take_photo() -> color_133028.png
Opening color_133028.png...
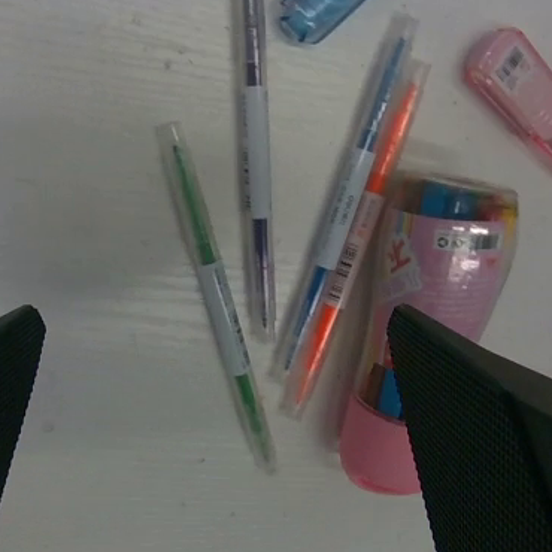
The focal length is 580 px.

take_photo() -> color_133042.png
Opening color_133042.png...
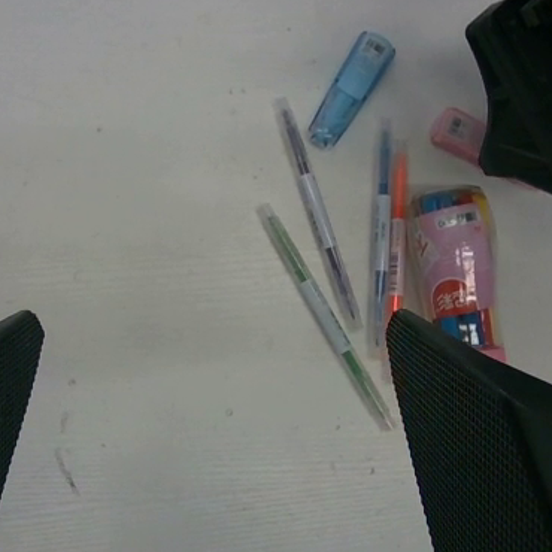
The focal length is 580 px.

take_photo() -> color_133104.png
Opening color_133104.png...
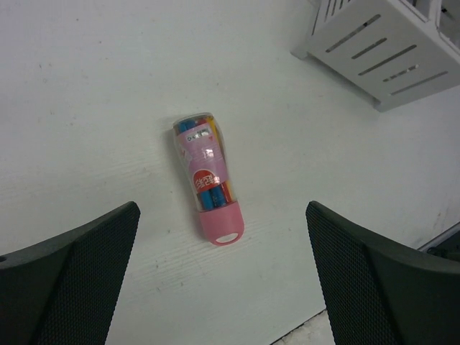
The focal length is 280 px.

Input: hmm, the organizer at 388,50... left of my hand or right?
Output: Right
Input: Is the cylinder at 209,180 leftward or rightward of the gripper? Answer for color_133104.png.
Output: Left
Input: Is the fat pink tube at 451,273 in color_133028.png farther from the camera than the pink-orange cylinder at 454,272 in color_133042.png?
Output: No
